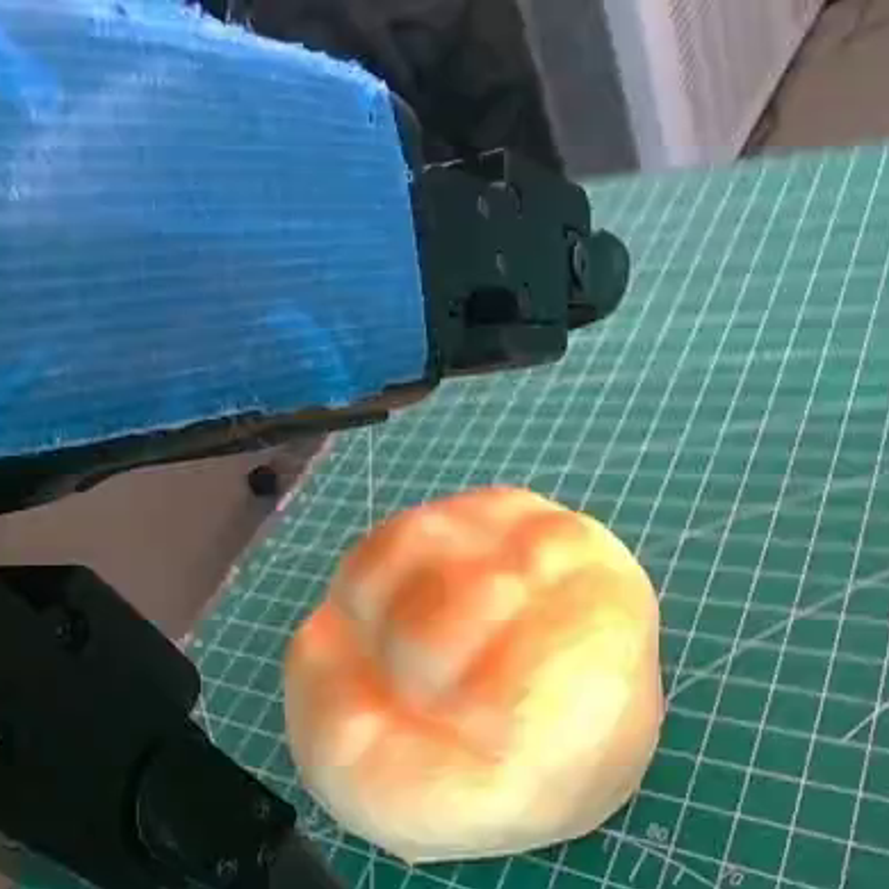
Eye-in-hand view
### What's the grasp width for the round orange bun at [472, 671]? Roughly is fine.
approx. 7 cm

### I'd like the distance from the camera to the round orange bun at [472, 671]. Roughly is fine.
approx. 16 cm

